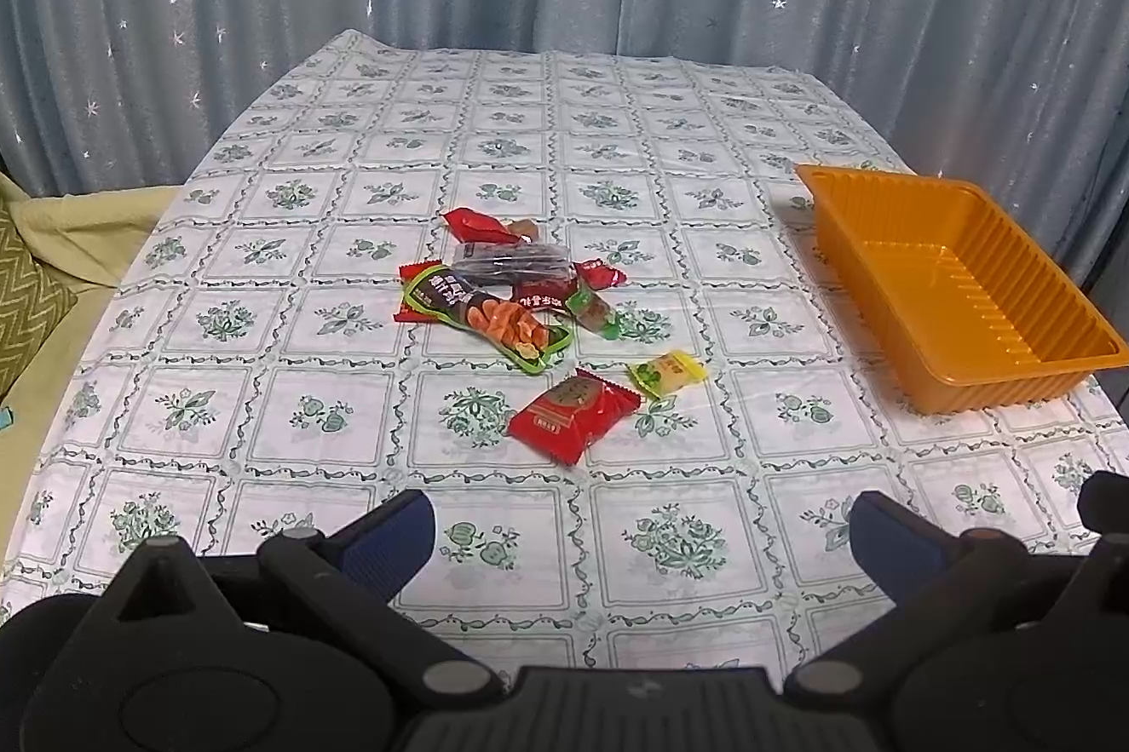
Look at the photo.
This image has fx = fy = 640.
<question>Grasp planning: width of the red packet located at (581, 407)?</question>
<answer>1.5 inches, roughly.</answer>
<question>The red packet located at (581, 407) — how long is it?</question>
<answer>Best guess, 2.2 inches.</answer>
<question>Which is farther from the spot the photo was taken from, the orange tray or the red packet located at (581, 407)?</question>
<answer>The orange tray is farther.</answer>
